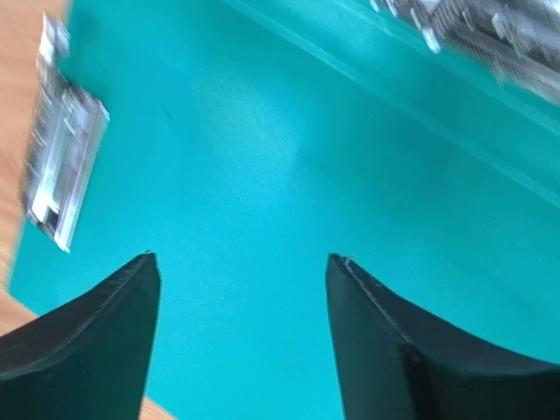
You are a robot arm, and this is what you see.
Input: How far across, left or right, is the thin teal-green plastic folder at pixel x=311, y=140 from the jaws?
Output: 1.1 inches to the right.
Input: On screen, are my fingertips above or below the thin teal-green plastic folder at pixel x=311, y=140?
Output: The fingertips appear below the thin teal-green plastic folder at pixel x=311, y=140 in the camera image.
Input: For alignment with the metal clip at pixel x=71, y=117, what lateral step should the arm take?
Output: From here, 3.4 inches to the left.
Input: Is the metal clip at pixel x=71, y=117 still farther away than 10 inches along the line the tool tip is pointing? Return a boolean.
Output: false
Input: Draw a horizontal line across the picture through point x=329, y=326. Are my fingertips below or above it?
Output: In the picture, the fingertips are above point x=329, y=326.
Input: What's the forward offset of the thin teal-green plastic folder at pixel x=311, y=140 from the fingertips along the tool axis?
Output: The thin teal-green plastic folder at pixel x=311, y=140 is 2.7 inches ahead.
